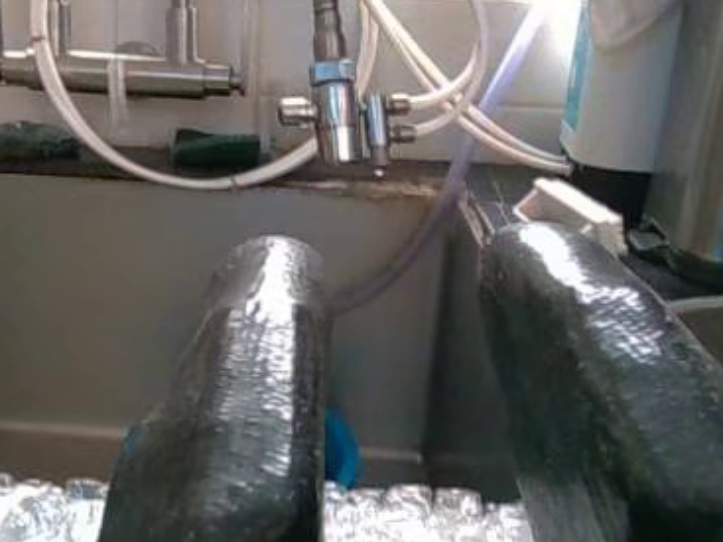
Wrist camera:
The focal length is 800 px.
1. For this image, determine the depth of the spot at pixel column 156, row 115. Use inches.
22.7 in
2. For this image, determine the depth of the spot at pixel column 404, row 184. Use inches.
21.8 in
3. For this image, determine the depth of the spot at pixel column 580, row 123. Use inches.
18.8 in
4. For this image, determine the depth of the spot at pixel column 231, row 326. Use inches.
2.9 in
